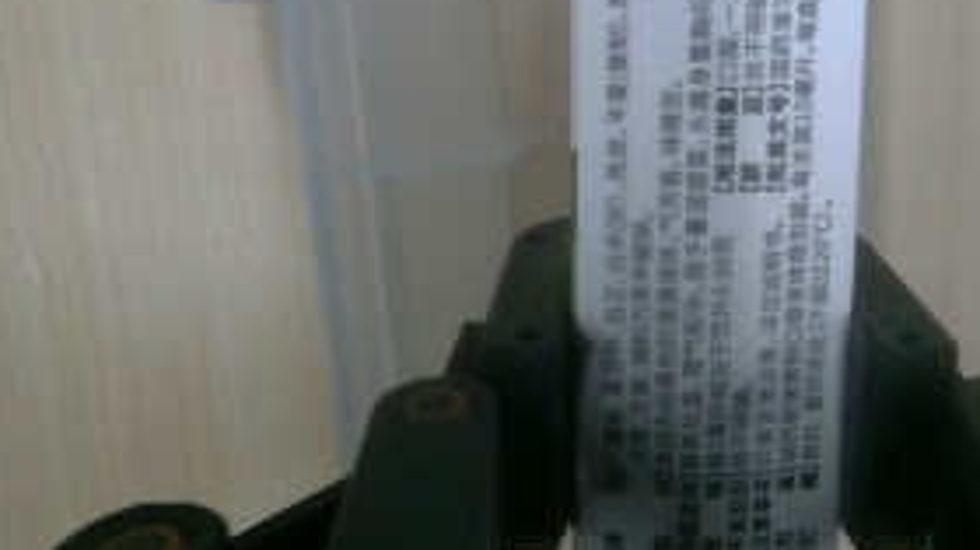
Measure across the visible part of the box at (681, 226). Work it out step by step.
Real span ≈ 3.0 cm
Edge pixels: (572, 226), (856, 228)
Span in pixels = √((856 - 572)² + (228 - 226)²) = 284 px
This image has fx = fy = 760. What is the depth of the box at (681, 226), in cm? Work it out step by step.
Distance = focal length × real span / span in pixels = 760 × 3.0 / 284 = 8.0 cm
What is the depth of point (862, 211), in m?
0.20
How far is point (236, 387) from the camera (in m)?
0.20
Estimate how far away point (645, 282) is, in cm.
7.9
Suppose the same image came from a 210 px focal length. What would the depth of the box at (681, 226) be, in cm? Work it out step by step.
Distance = focal length × real span / span in pixels = 210 × 3.0 / 284 = 2.2 cm
